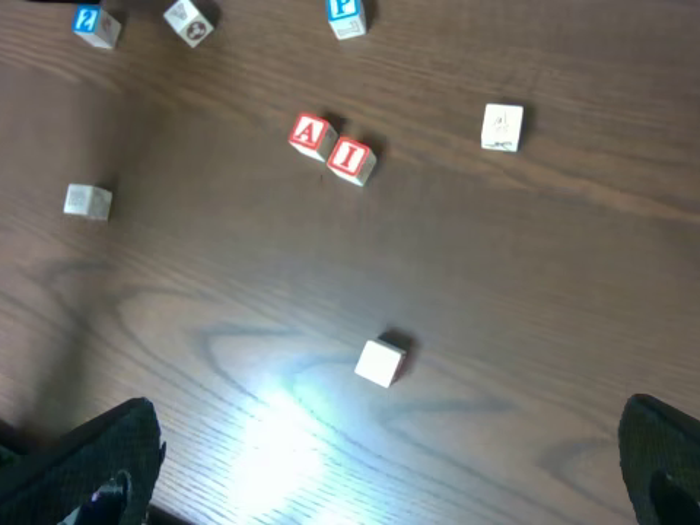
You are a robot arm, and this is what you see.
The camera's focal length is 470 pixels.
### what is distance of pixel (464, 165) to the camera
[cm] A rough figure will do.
42cm

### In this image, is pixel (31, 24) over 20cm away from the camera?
yes

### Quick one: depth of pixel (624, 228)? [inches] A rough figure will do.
15in

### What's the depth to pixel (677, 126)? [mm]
371mm

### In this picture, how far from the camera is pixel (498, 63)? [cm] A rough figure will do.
42cm

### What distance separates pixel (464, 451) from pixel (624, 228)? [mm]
228mm

